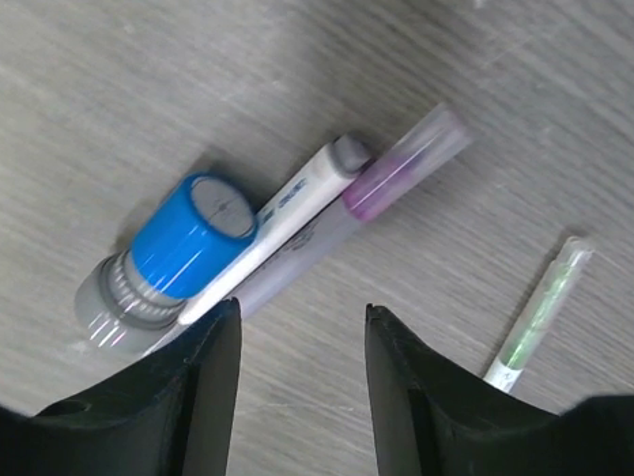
Please tell me the depth of point column 610, row 119 as seen from the camera.
14.0 cm.
Please tell me the depth of point column 427, row 457 as seen from the camera.
6.7 cm.
Please tell me the depth of point column 245, row 31 as seen from the camera.
13.9 cm.
